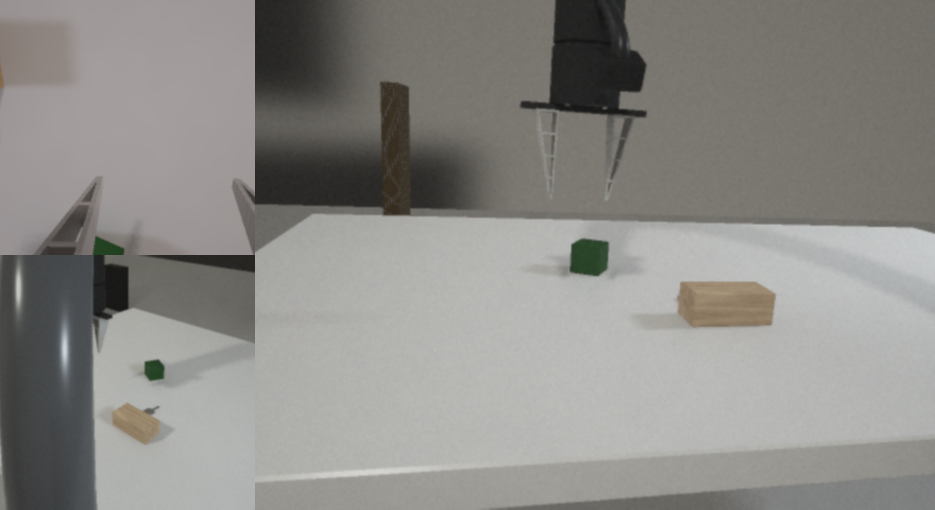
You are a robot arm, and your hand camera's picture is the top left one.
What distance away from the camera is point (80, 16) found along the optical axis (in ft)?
0.66

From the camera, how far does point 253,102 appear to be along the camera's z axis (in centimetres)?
22.1

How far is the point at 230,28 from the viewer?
0.20 meters

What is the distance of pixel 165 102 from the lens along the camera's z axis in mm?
224

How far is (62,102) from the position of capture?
8.92 inches

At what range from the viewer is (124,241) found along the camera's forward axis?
0.28m

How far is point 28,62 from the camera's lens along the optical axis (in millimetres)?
216

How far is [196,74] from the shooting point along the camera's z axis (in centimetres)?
21.4
